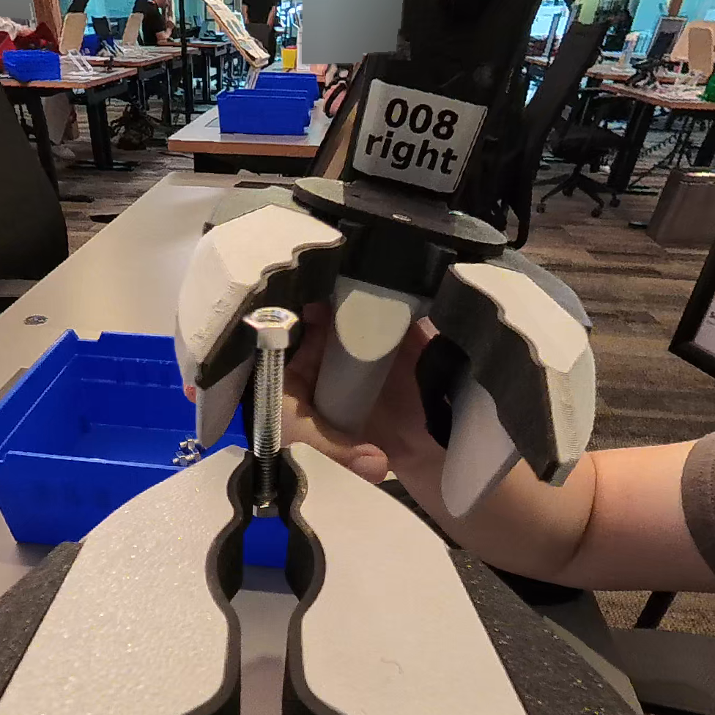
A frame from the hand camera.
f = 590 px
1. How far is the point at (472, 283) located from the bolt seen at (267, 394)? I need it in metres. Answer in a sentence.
The vector from the point at (472, 283) to the bolt seen at (267, 394) has a length of 0.07 m.
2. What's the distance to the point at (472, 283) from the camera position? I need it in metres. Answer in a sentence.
The picture puts the point at (472, 283) at a depth of 0.17 m.
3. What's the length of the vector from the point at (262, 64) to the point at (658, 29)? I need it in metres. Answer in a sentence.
As the crow flies, the point at (262, 64) to the point at (658, 29) is 3.82 m.
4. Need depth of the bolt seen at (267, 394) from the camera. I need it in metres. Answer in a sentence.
Looking through the camera, the bolt seen at (267, 394) is about 0.12 m away.
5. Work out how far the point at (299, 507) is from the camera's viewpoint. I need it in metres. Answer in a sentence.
The camera is separated from the point at (299, 507) by 0.10 m.
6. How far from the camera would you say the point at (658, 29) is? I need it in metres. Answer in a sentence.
The depth of the point at (658, 29) is 5.11 m.
